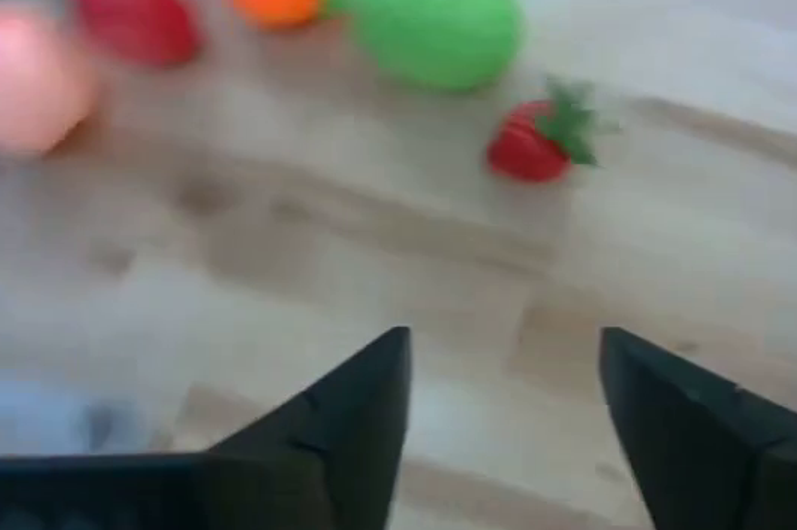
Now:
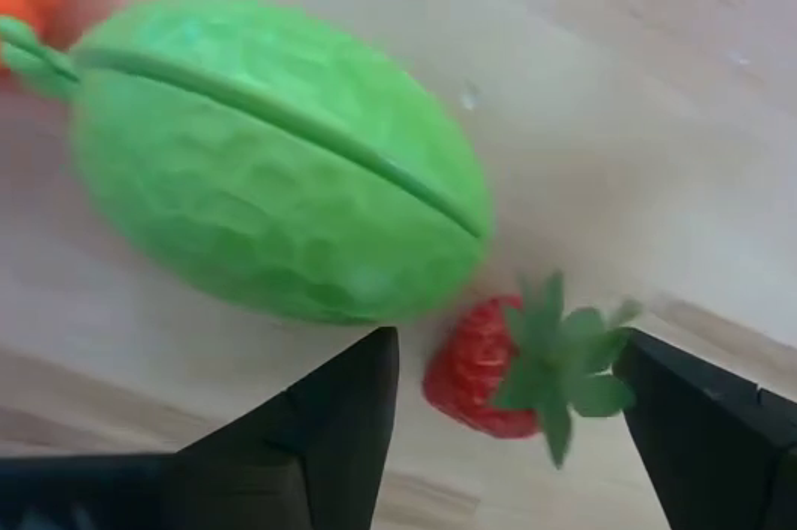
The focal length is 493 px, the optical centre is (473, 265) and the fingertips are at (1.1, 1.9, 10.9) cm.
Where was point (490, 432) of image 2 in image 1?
[532, 180]
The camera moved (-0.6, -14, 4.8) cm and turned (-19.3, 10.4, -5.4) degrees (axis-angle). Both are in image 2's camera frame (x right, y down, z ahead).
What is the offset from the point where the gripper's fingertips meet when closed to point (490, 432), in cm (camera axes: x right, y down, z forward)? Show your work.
Match in image 1: (532, 180)
Lens distortion: small
With the camera's turn undone = (532, 180) rotated by (19.3, -10.4, 5.4) degrees = (460, -5)
Parallax in y = -5 - 432 = -437 px
Pixels from centre = -5 - 265 = -270 px
Depth = (focal length * move down - pixels from centre * move ahead) / parallax = (493 * (-14) - (-270) * 4.8) / (-437) = (-6902 - (-1296)) / (-437) = -5606 / (-437) = 12.8 cm
Right of the camera = (x - centre x) * depth / focal length = (490 - 473) * 12.8 / 493 = 0.4 cm
Down from the camera = (y - centre y) * depth / focal length = (432 - 265) * 12.8 / 493 = 4.3 cm
Offset = (right, down, depth) - fingertips = (0.4, 4.3, 12.8) - (1.1, 1.9, 10.9) = (-0.7, 2.4, 1.9) cm
Would the fingertips close on that exact spot? no
